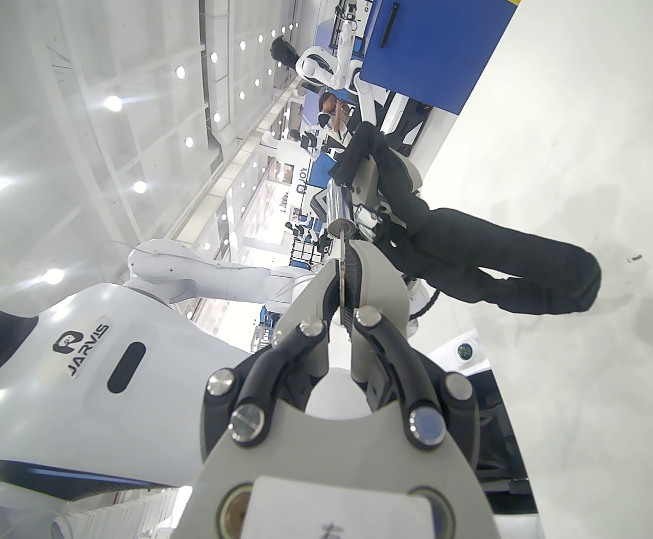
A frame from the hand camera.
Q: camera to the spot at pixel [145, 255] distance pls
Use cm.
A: 49.4 cm.
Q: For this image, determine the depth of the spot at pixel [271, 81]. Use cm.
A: 556.7 cm.
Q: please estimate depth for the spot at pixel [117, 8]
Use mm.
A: 2481 mm.
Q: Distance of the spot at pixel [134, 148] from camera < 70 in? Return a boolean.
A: False
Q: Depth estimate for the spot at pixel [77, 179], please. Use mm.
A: 2754 mm.
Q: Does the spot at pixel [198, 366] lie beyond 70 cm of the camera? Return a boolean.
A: False
